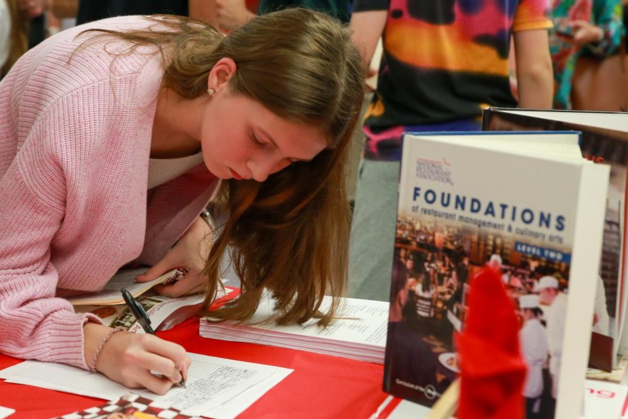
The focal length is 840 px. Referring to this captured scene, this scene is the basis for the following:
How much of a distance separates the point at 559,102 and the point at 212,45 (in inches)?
88.4

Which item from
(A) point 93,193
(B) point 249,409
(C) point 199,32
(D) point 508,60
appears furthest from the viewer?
(D) point 508,60

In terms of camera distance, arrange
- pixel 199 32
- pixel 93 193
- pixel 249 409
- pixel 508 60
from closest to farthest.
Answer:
1. pixel 249 409
2. pixel 93 193
3. pixel 199 32
4. pixel 508 60

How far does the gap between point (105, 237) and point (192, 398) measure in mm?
316

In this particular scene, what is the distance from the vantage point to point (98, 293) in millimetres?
1304

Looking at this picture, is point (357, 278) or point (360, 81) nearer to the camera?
point (360, 81)

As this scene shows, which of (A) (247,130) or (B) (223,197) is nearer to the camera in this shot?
(A) (247,130)

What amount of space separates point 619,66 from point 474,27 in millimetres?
1482

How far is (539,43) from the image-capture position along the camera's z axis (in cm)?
214

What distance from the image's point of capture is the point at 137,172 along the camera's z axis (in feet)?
3.87

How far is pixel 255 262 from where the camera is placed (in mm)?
1352

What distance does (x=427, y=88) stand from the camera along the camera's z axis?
2.11 m

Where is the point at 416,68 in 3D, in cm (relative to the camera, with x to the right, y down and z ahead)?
(25, -35, 211)

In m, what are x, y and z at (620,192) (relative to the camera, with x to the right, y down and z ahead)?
(0.35, -0.02, 0.98)

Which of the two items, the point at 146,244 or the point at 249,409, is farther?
the point at 146,244

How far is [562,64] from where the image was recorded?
3306 mm

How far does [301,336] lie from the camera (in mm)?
1179

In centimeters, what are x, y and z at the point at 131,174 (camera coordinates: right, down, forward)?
(-25, -5, 117)

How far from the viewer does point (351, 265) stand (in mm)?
2383

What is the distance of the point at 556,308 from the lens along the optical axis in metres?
0.80

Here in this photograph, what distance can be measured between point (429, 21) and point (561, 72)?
1.43 metres

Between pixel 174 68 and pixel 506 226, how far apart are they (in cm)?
61

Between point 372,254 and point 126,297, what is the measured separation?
3.96 feet
